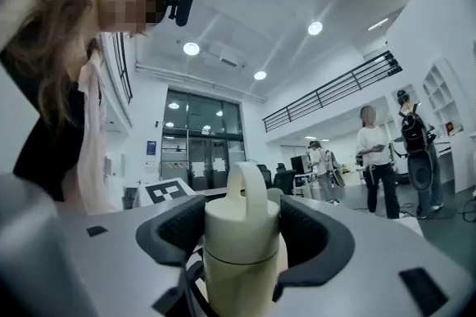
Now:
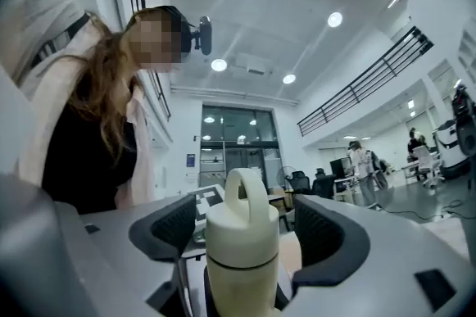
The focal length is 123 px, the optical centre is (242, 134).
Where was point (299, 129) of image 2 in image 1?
[264, 125]
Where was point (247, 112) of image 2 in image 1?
[215, 102]
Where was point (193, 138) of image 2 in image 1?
[155, 123]
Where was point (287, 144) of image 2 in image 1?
[251, 138]
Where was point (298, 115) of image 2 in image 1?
[264, 112]
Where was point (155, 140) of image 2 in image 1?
[113, 123]
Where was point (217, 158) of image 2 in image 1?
[180, 147]
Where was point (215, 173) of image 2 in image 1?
[177, 162]
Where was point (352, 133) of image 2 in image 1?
[313, 134]
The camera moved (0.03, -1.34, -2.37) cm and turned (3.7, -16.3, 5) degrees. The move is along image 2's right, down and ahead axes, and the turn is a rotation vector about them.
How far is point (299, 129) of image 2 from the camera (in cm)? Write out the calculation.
In image 1: (264, 125)
Lens distortion: small
With the camera's turn undone = (264, 125) rotated by (-3.7, 16.3, -5) degrees = (302, 129)
Parallax in x = 302 - 299 = 3 px, too small to triangulate
Estimated depth: about 616.9 cm
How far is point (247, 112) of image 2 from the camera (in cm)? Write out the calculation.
In image 1: (215, 102)
Lens distortion: small
With the camera's turn undone = (215, 102) rotated by (-3.7, 16.3, -5) degrees = (248, 112)
Parallax in x = 248 - 247 = 1 px, too small to triangulate
Estimated depth: about 608.2 cm
